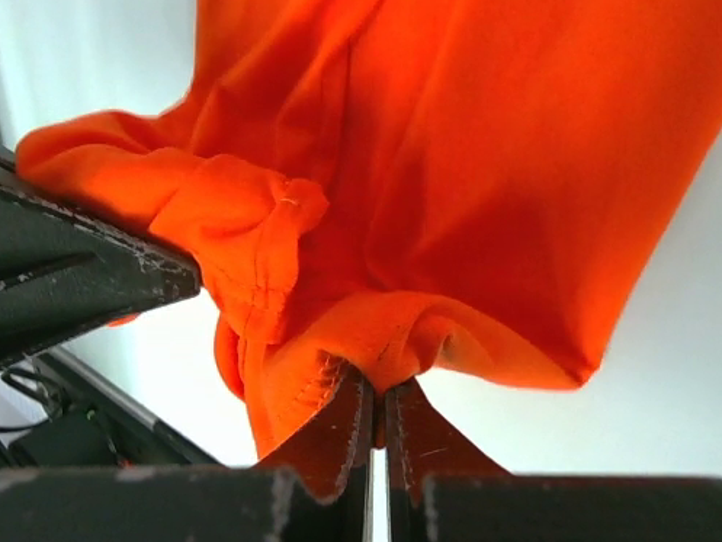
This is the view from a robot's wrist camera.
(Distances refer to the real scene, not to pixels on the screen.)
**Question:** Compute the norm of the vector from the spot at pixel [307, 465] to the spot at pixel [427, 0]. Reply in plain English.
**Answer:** Roughly 16.6 cm in a straight line.

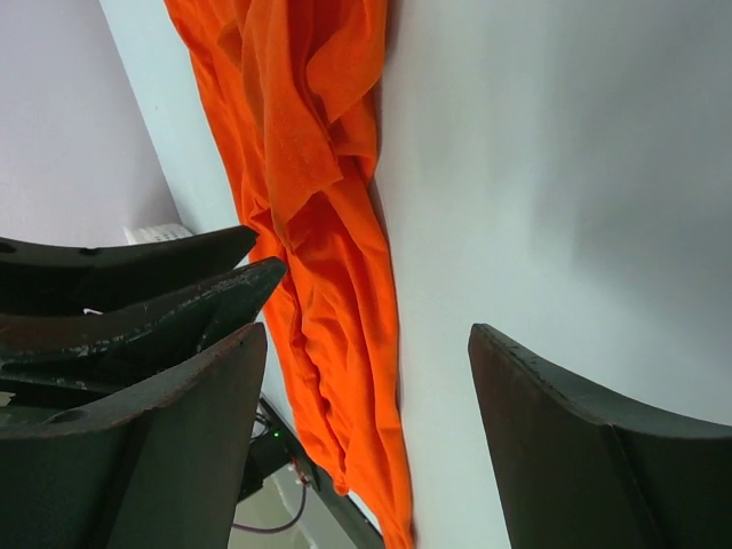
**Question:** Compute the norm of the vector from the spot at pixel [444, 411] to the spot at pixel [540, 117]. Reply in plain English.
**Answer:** Roughly 19.6 cm in a straight line.

